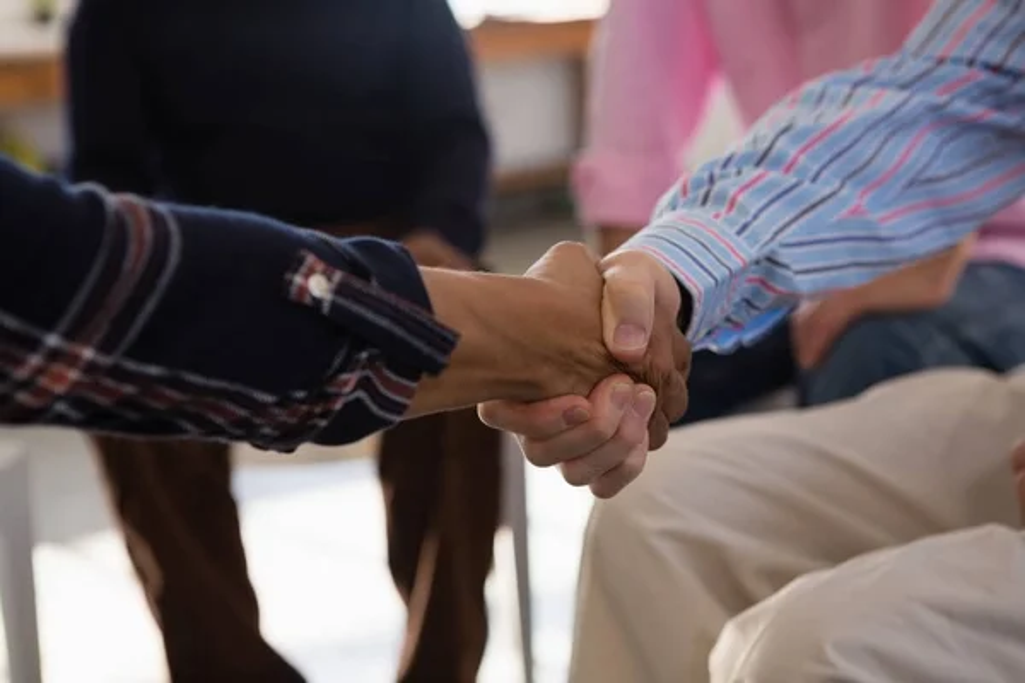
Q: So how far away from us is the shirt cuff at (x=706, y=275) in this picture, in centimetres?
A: The shirt cuff at (x=706, y=275) sits 108.0 centimetres from the camera.
